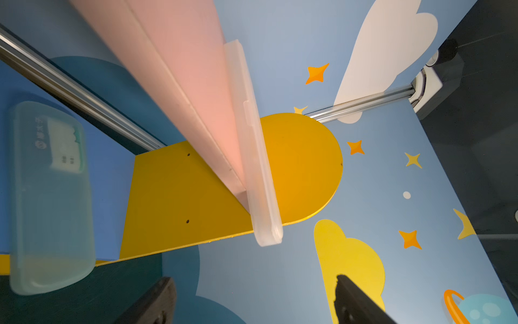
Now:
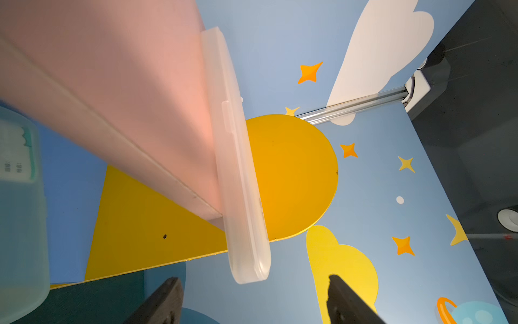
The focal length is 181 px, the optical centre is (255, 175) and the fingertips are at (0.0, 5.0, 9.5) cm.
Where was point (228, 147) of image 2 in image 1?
[249, 137]
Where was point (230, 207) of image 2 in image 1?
[252, 185]
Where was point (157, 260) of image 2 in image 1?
[182, 241]
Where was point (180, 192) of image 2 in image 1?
[221, 165]
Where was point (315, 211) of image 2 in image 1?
[322, 197]
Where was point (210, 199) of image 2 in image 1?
[239, 174]
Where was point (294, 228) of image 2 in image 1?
[303, 213]
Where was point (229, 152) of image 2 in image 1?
[250, 142]
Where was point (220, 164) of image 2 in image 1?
[243, 152]
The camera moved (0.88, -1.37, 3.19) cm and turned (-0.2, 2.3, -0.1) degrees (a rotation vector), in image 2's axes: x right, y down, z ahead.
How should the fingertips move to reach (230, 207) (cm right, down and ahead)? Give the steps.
Match in image 1: (252, 185)
Lens distortion: small
Corrected for the turn = (252, 185) rotated by (0.2, -2.3, 0.1) degrees = (245, 184)
Parallax in y = 184 − 207 = -23 px
Pixels from centre = 184 − 175 = 9 px
Depth = (focal length × move down − pixels from centre × move ahead) ÷ parallax = (181 × (-1.37) − 9 × 3.19) ÷ (-23) = (-247.97 − 28.71) ÷ (-23) = -276.68 ÷ (-23) = 12.0 cm
Right of the camera = (x − centre x) × depth ÷ focal length = (230 − 255) × 12.0 ÷ 181 = -1.7 cm
Down from the camera = (y − centre y) × depth ÷ focal length = (207 − 175) × 12.0 ÷ 181 = 2.1 cm
From the fingertips = (right, down, depth) − fingertips = (-1.7, 2.1, 12.0) − (0.0, 5.0, 9.5) = (-1.7, -2.9, 2.5) cm
Between the fingers? no
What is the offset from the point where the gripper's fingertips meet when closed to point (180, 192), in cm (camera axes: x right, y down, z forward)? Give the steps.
Match in image 1: (221, 165)
Lens distortion: small
Corrected for the turn = (221, 165) rotated by (0.2, -2.3, 0.1) degrees = (213, 164)
Parallax in x = 213 − 180 = 33 px
Pixels from centre = 213 − 255 = -42 px
Depth = (focal length × move right − pixels from centre × move ahead) ÷ parallax = (181 × 0.88 − (-42) × 3.19) ÷ 33 = (159.28 − (-133.98)) ÷ 33 = 293.26 ÷ 33 = 8.9 cm
Right of the camera = (x − centre x) × depth ÷ focal length = (180 − 255) × 8.9 ÷ 181 = -3.7 cm
Down from the camera = (y − centre y) × depth ÷ focal length = (192 − 175) × 8.9 ÷ 181 = 0.8 cm
From the fingertips = (right, down, depth) − fingertips = (-3.7, 0.8, 8.9) − (0.0, 5.0, 9.5) = (-3.7, -4.2, -0.6) cm
Between the fingers? no
